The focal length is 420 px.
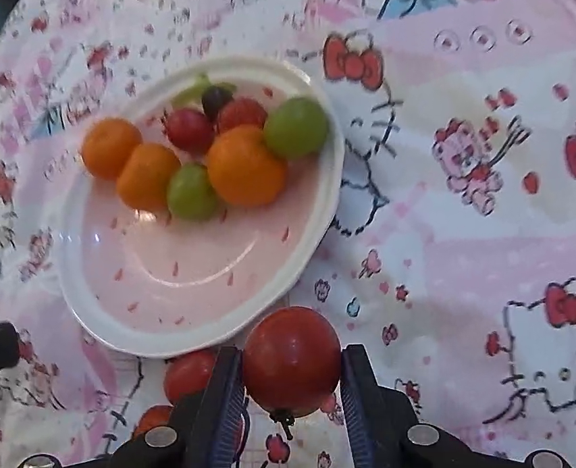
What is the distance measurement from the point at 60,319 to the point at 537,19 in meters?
0.351

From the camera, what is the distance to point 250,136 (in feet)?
0.703

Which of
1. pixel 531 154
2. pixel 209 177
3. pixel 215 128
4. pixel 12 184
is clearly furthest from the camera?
pixel 12 184

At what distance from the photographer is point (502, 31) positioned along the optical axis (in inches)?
7.69

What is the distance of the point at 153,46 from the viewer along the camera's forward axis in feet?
1.067

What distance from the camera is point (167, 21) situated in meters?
0.336

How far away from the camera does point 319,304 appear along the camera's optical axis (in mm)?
195

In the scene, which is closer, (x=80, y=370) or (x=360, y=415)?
(x=360, y=415)

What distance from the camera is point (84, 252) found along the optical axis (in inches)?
10.15

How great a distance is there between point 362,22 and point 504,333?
0.639 feet

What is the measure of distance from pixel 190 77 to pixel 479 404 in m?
0.266

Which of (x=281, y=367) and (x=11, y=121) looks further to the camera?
(x=11, y=121)

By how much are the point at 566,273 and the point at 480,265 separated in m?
0.039

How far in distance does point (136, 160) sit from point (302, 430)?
0.179 m

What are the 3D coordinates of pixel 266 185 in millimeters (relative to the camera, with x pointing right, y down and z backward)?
(-11, -25, -214)

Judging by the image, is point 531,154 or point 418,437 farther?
point 531,154

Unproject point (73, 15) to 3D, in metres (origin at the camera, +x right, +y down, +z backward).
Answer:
(-0.260, -0.269, -0.408)

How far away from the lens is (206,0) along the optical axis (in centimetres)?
33.1

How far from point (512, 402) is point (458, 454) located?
0.085m

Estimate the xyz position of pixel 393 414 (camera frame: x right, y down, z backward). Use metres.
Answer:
(0.024, 0.040, -0.085)

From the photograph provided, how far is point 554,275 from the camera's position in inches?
5.77

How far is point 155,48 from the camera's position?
12.71 inches

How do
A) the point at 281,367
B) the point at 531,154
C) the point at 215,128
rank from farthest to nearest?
the point at 215,128, the point at 531,154, the point at 281,367
